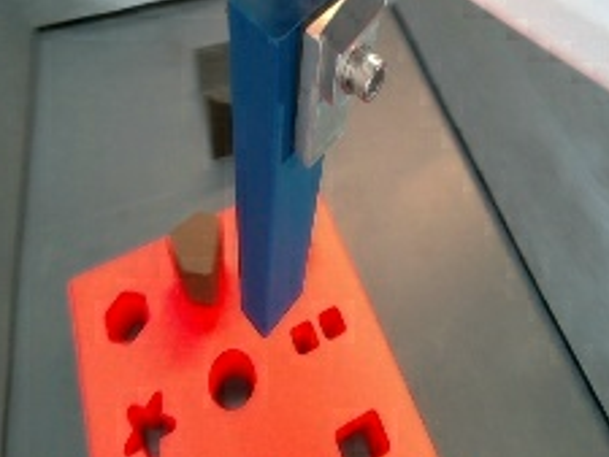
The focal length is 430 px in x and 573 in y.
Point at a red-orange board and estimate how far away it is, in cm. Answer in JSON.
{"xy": [326, 385], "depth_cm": 32.4}
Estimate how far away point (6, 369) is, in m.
0.37
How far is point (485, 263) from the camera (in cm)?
42.7
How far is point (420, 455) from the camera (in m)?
0.30
